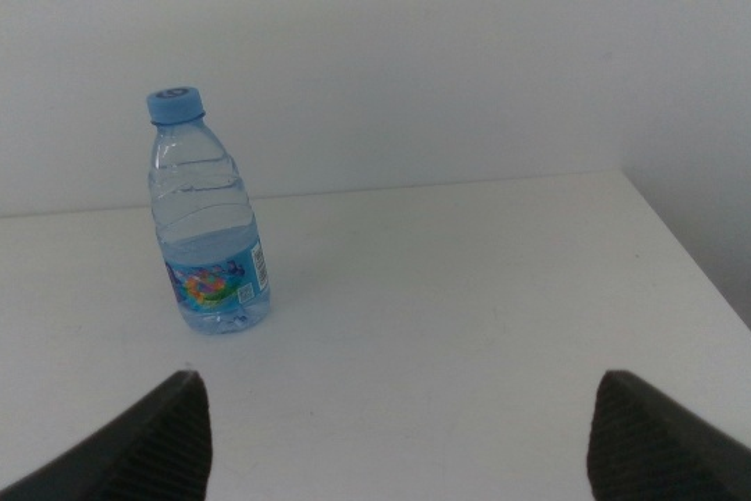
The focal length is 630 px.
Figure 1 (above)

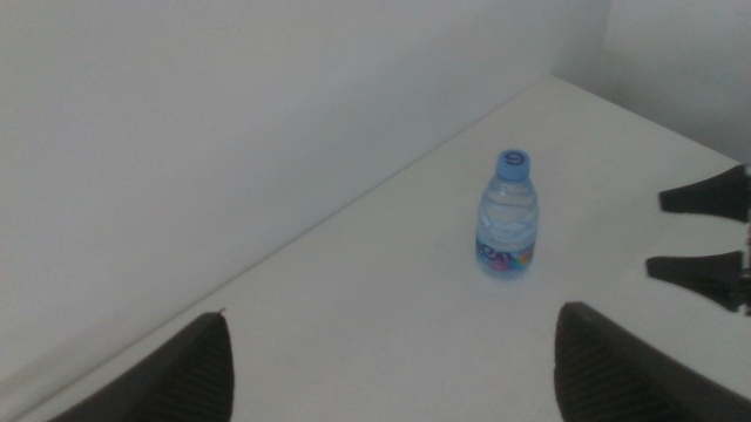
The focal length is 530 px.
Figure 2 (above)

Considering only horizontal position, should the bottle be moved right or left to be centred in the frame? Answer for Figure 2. left
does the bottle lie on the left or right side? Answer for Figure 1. left
